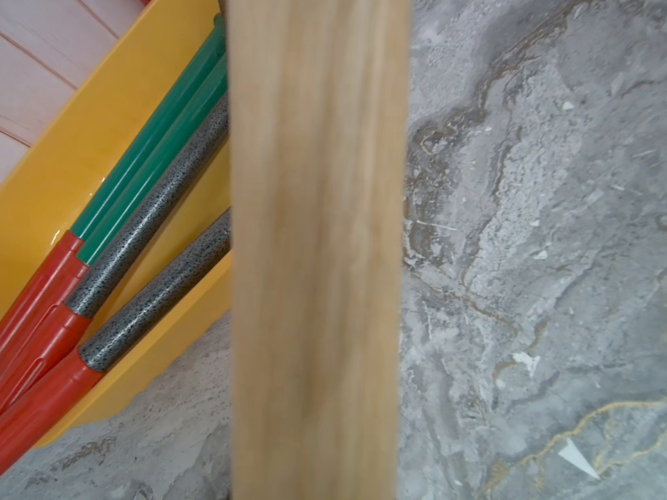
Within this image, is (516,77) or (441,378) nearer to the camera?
(441,378)

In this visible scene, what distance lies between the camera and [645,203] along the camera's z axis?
20.1cm

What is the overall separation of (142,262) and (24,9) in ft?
0.836

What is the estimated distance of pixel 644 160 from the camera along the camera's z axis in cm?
20.6

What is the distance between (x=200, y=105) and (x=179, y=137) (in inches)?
1.21

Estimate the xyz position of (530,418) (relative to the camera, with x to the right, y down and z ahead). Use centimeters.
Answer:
(10.7, 8.7, 19.0)

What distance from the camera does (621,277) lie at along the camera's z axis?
0.639 ft

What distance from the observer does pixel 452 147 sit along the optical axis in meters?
0.243

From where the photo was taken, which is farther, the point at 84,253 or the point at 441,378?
the point at 84,253

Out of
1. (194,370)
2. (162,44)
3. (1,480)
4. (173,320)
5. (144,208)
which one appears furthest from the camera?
(1,480)

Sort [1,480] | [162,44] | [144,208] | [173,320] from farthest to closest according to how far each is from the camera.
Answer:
[1,480] > [162,44] > [144,208] > [173,320]

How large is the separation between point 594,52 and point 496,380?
0.203 m

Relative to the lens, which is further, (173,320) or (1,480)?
(1,480)

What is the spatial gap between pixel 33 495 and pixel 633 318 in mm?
490

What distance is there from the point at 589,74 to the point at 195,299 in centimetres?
27.8

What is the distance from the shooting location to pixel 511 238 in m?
0.217

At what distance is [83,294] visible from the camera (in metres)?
0.225

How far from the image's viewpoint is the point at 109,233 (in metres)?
0.246

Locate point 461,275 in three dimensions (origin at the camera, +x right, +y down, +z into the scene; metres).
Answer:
(0.081, 0.016, 0.220)

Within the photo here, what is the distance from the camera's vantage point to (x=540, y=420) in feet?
0.619

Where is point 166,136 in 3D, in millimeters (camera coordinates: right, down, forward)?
(-138, -86, 267)

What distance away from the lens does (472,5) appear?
26.6cm

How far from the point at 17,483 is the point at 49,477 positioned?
0.050 m
